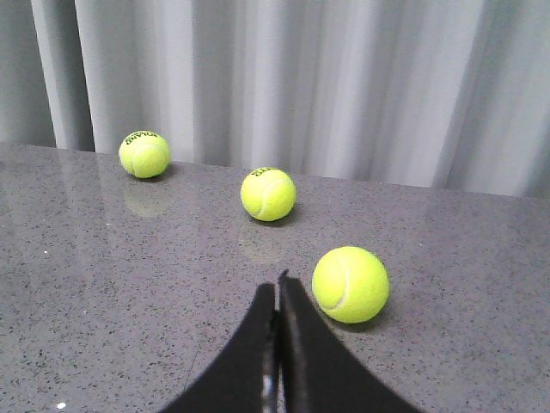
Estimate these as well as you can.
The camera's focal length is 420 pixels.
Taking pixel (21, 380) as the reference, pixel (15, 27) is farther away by 33.4 centimeters.
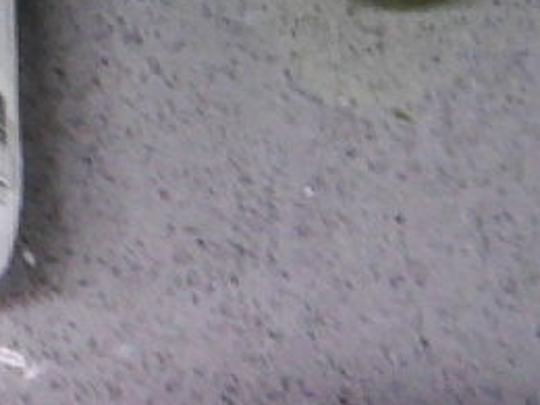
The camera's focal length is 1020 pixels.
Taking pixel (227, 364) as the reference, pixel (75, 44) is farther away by 4.4 centimeters.
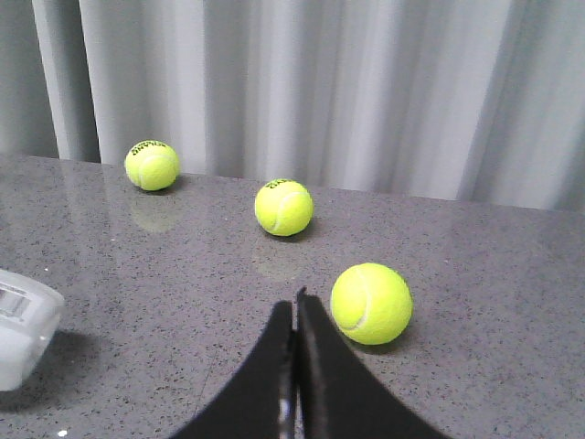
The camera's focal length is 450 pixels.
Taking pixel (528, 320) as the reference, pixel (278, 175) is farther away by 26.5 centimeters.
